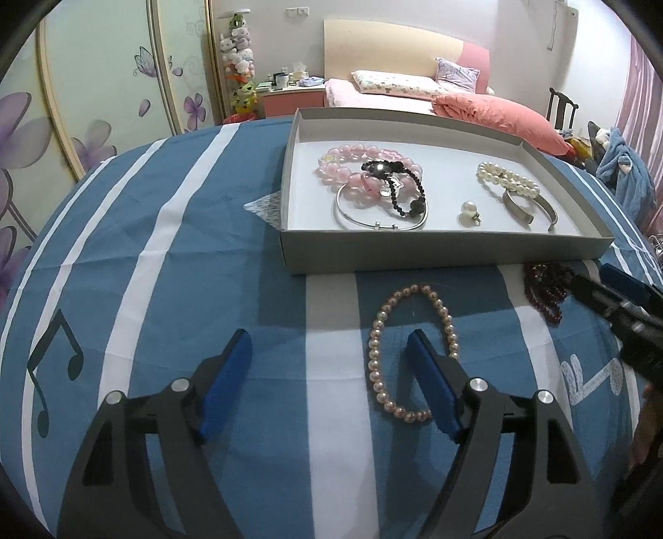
Need the farther of the point at x=154, y=386 and the silver cuff near x=535, y=207 from the camera. the silver cuff near x=535, y=207
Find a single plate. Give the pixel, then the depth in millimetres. not in this picture
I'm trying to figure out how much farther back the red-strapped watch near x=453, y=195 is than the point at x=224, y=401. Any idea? not in frame
Point to the grey tray. x=414, y=253
hey which is further back, the point at x=372, y=89 or the point at x=348, y=284 the point at x=372, y=89
i need the depth for the point at x=351, y=66 1521 mm
